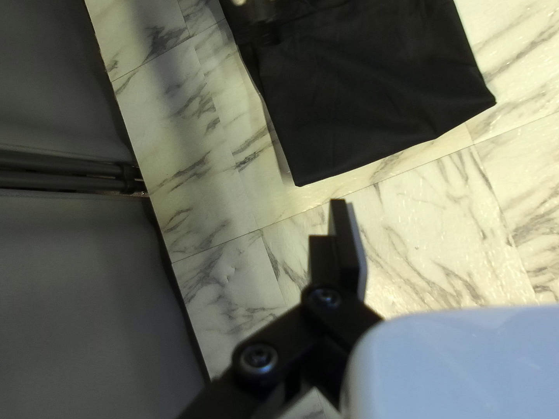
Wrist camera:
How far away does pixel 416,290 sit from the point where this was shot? 53.6 centimetres
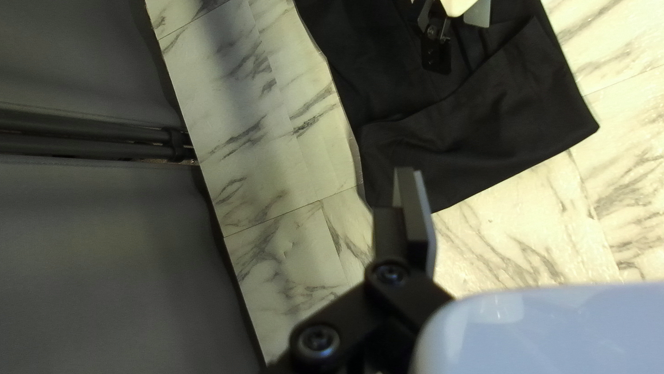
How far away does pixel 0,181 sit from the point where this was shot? 43.5 centimetres
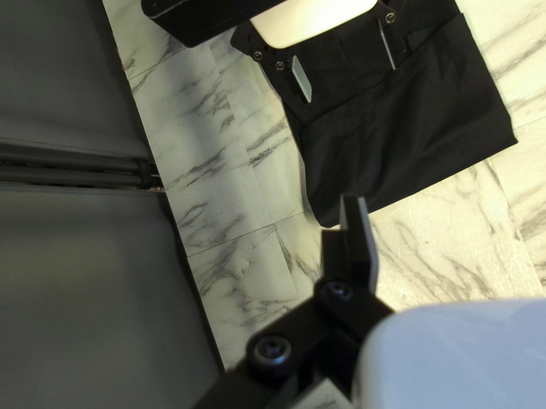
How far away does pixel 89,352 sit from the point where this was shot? 47.1 centimetres
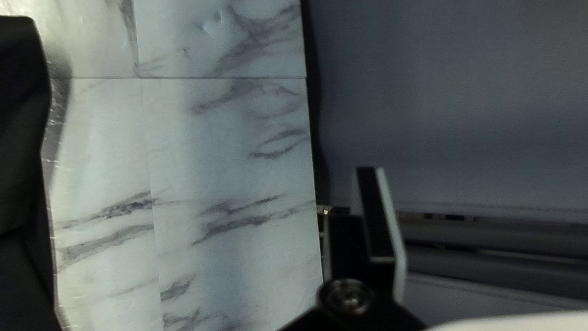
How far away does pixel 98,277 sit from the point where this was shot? 44.5 centimetres
